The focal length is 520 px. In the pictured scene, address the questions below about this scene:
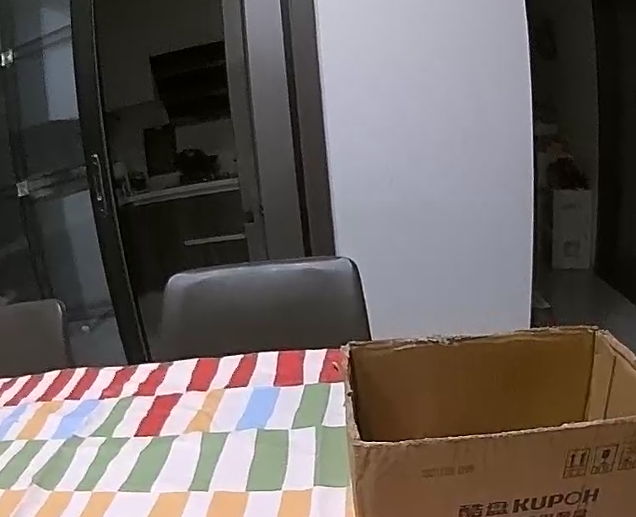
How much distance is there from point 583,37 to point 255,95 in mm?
2807

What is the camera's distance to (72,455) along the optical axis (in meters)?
0.573

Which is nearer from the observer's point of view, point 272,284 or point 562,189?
point 272,284

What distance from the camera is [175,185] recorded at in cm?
371.3

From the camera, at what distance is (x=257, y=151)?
5.634 feet

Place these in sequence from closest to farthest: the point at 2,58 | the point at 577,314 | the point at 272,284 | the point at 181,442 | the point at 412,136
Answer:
1. the point at 181,442
2. the point at 272,284
3. the point at 412,136
4. the point at 2,58
5. the point at 577,314

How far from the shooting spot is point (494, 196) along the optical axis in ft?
4.801

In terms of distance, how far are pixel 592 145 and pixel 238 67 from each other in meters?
2.707

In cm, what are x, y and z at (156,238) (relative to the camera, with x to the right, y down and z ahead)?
(-115.5, -17.9, 362.3)

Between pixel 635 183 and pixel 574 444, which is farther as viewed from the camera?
pixel 635 183

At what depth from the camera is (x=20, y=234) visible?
173.7 cm

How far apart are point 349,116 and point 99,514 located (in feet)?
4.014

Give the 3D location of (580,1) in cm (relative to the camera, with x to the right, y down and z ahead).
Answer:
(179.1, -198.7, 310.1)

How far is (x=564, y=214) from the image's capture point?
11.071ft

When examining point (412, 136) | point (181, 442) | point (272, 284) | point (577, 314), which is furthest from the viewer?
point (577, 314)

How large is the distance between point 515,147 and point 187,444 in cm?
124.4

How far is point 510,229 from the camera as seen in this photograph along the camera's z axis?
1485 mm

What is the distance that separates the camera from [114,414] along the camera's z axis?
26.09 inches

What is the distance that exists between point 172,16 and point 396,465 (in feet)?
12.382

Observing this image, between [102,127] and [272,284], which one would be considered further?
[102,127]

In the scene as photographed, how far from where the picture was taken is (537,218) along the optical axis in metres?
3.609

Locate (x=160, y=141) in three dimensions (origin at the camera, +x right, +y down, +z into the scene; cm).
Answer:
(-121.3, -94.9, 386.1)

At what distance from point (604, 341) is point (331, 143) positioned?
1.156 meters
